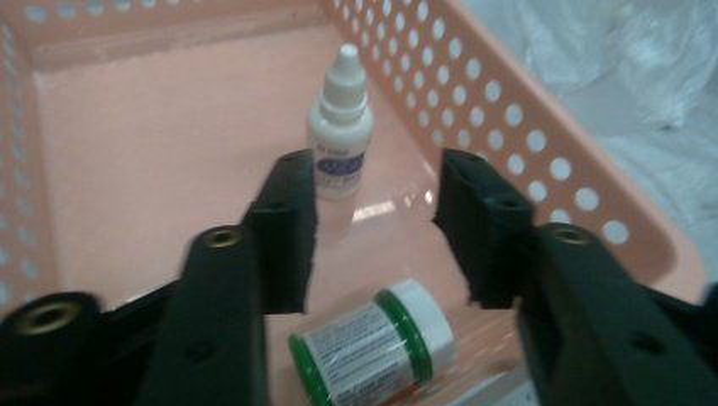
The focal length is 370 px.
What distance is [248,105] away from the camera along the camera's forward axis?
0.228m

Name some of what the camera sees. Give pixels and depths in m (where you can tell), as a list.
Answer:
- bottle [339,134]: 0.158 m
- green band [405,334]

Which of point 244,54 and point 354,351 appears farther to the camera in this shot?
point 244,54

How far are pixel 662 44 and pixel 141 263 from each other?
16.52 inches

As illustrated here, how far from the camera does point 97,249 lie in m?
0.171

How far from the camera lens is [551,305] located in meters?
0.069

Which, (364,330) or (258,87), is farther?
(258,87)

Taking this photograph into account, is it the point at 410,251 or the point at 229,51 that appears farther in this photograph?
the point at 229,51

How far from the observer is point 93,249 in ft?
0.562

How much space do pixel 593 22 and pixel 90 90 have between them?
39.2 centimetres

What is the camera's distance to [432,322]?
0.132 metres

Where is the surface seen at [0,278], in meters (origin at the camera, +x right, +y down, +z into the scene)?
(-0.122, 0.025, 0.124)

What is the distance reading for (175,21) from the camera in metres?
0.248

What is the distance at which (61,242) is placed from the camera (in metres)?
0.170

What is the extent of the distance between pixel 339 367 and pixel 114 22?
0.252m

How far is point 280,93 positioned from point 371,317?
0.530ft

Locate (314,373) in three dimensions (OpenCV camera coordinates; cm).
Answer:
(-1.6, 5.8, 12.5)

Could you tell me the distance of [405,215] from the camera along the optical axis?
0.203 metres
